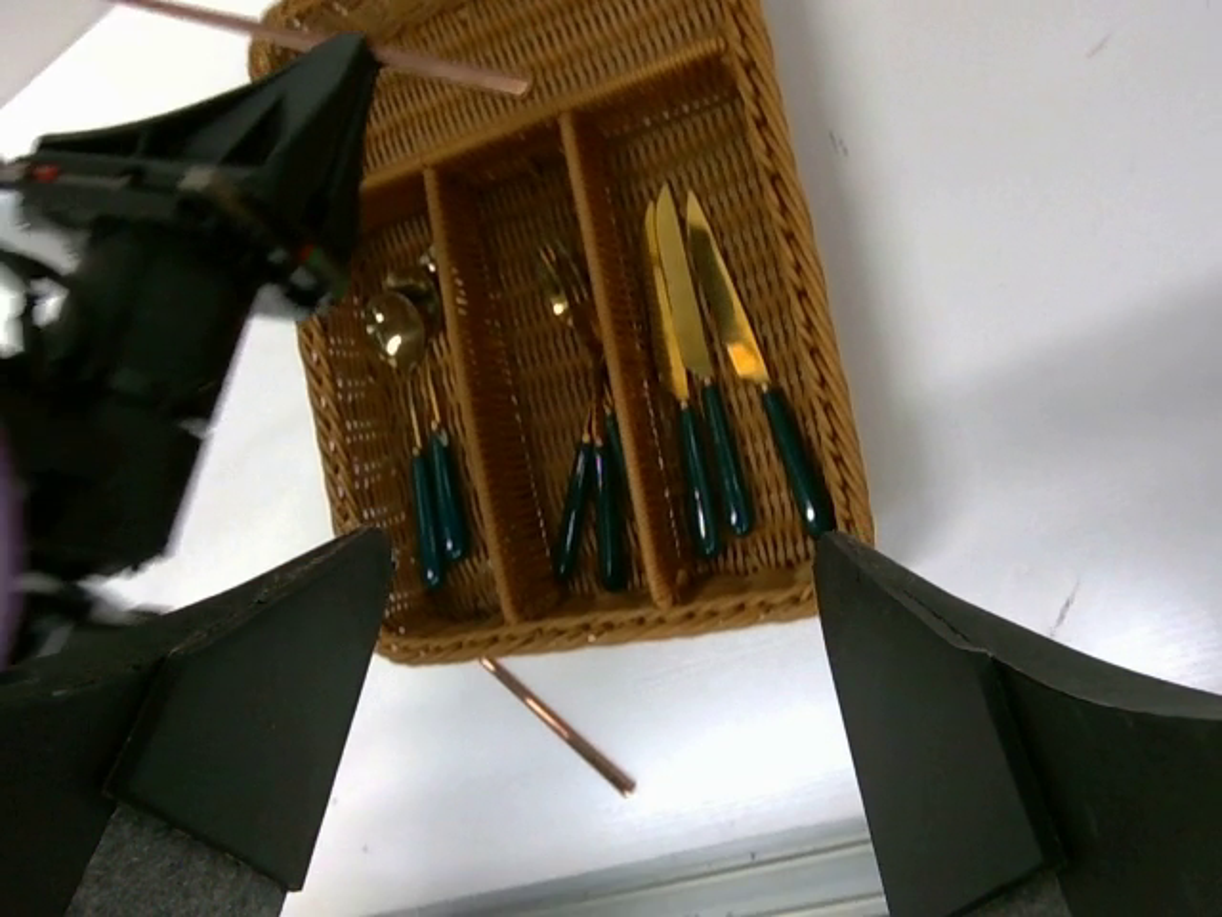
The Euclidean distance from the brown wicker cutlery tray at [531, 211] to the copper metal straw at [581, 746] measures thirty-two centimetres.
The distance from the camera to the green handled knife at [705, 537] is forty centimetres.
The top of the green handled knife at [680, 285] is two centimetres above the table.
